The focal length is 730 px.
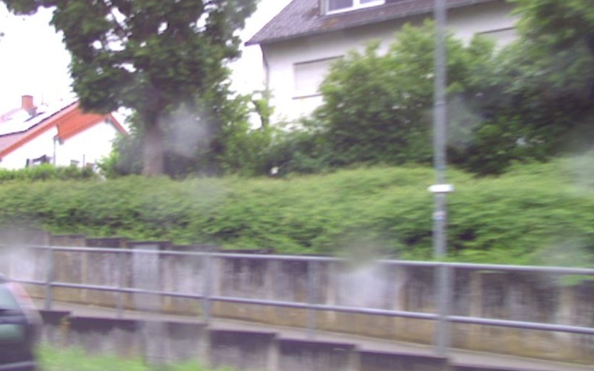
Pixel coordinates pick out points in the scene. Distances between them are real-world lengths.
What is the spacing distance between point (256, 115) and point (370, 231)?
11975 millimetres

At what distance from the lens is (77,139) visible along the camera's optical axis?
45.3m

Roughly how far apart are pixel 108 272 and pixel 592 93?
980 cm

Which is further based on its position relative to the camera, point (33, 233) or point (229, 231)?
point (33, 233)

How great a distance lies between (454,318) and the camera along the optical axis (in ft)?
30.7

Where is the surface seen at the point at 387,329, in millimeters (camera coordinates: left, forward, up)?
(-1182, 9826, -1874)

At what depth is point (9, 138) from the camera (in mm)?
43978

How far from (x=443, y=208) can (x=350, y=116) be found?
8046 mm

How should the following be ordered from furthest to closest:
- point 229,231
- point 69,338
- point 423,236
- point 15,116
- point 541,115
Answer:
point 15,116 → point 541,115 → point 229,231 → point 423,236 → point 69,338

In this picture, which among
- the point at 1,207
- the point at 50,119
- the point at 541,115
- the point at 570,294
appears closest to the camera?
the point at 570,294

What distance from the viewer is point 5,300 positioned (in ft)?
19.7

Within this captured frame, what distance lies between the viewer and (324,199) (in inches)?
452

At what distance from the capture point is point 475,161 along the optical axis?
15720mm

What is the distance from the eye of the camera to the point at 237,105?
19.8 metres

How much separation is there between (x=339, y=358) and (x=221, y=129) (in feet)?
42.2

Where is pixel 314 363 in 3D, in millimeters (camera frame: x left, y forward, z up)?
(-182, 7870, -1875)

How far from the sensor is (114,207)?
13.0 metres

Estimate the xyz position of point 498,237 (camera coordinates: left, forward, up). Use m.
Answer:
(-2.48, 9.50, -0.66)

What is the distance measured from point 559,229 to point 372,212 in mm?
2521

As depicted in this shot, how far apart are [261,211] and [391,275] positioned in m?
2.57

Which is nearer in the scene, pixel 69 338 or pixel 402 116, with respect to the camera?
pixel 69 338

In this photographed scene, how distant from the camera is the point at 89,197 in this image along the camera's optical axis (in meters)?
13.6

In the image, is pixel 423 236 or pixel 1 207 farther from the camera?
pixel 1 207
